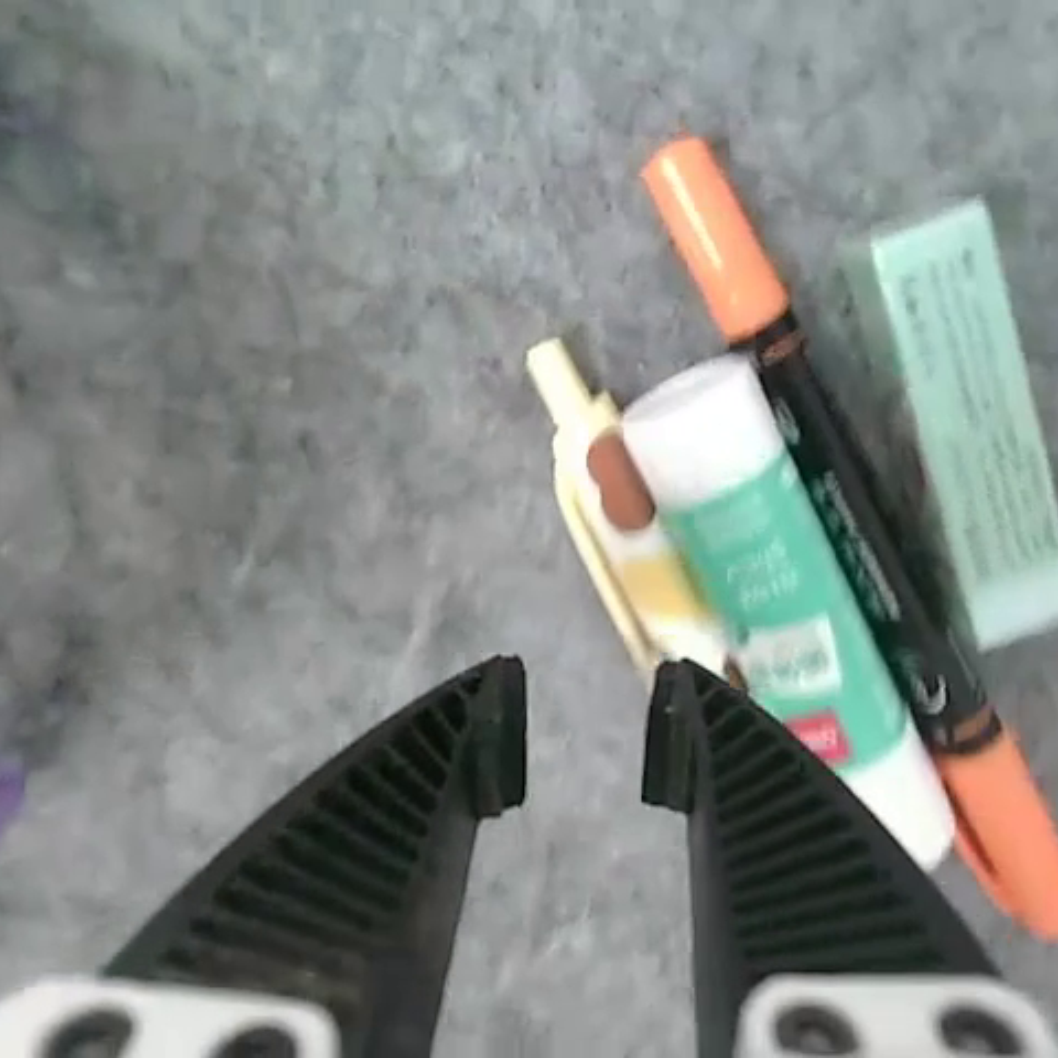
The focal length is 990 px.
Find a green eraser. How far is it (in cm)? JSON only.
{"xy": [933, 314], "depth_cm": 13.9}
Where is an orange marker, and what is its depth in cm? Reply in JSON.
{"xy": [1012, 847], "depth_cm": 15.8}
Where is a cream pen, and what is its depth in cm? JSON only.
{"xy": [640, 578], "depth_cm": 15.1}
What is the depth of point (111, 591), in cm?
15.7
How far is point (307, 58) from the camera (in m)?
0.139
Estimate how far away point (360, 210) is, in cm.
14.4
